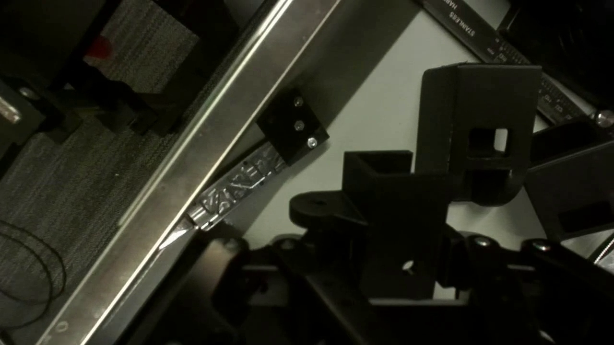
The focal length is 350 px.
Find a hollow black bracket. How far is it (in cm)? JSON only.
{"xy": [478, 98], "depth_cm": 17.4}
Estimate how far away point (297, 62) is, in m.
0.14
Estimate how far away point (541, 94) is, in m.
0.22
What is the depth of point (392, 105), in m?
0.22
